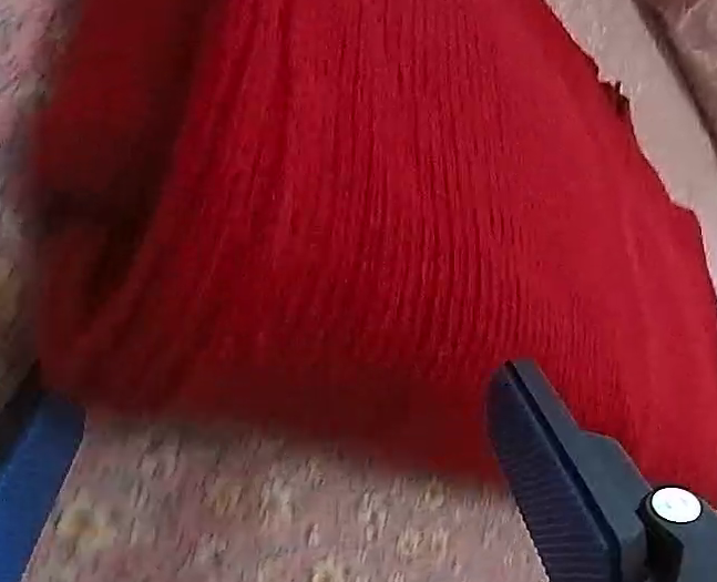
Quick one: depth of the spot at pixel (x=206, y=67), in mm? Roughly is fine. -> 98
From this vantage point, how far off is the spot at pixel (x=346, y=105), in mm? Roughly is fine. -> 116
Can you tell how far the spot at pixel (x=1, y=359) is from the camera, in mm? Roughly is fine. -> 99
